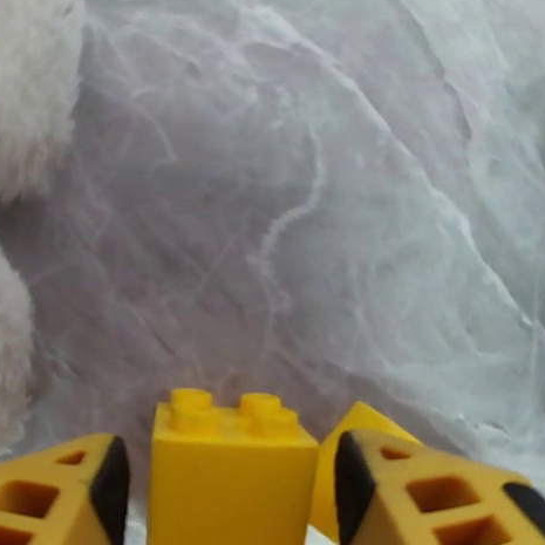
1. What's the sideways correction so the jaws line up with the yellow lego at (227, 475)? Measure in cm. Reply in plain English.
The arm's lateral step to align the jaws with the yellow lego at (227, 475) is 0.3 cm to the left.
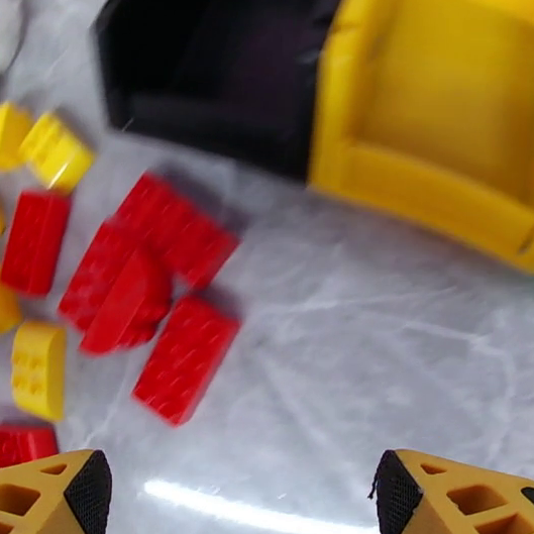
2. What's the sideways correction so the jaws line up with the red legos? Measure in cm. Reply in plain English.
The arm's lateral step to align the jaws with the red legos is 4.7 cm to the left.
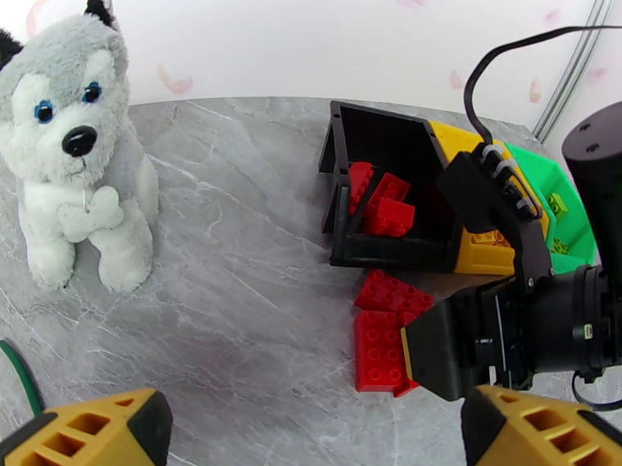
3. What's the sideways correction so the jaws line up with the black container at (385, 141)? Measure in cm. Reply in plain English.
The arm's lateral step to align the jaws with the black container at (385, 141) is 8.0 cm to the right.
